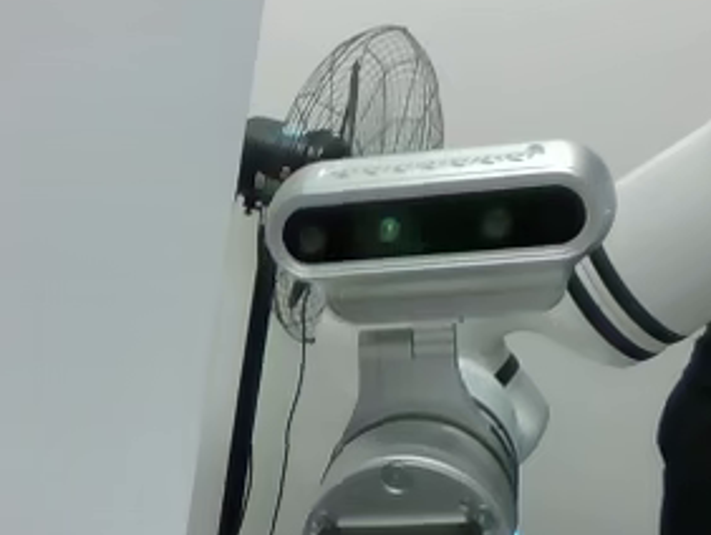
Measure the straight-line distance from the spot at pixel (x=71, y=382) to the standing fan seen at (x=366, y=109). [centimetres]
201.5 cm.
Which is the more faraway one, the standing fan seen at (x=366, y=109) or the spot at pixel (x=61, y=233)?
The standing fan seen at (x=366, y=109).
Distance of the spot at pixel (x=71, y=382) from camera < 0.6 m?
No.
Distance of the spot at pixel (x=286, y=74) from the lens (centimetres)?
276.0 cm.
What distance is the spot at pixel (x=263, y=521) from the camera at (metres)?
2.901 m.
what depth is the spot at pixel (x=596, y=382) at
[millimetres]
2856 mm.
